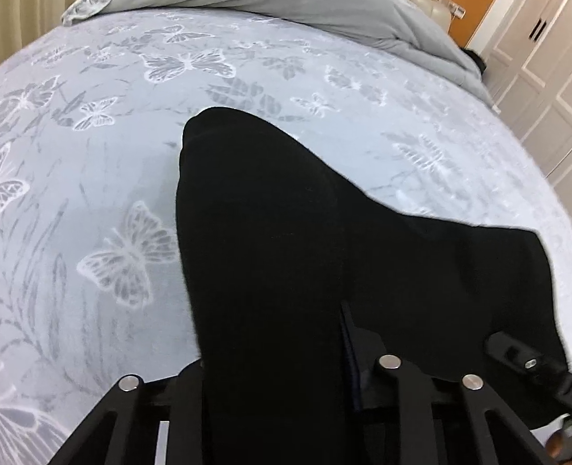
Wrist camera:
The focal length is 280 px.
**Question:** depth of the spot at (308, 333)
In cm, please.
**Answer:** Approximately 8 centimeters.

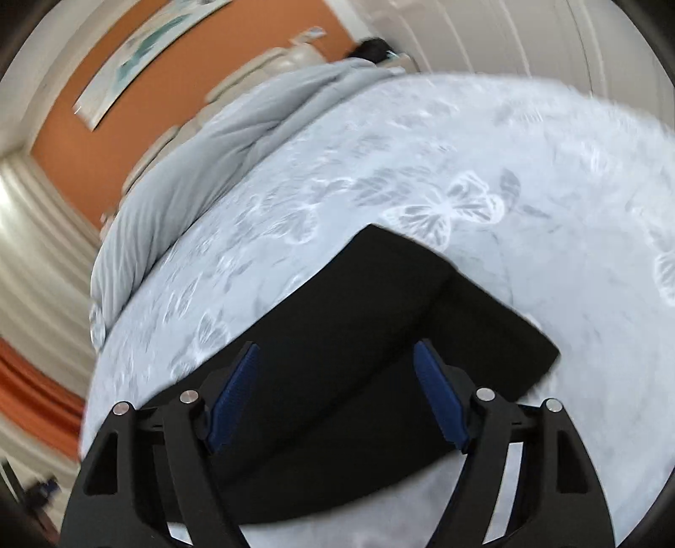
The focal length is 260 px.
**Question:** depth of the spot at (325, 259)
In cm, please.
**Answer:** Approximately 27 centimeters.

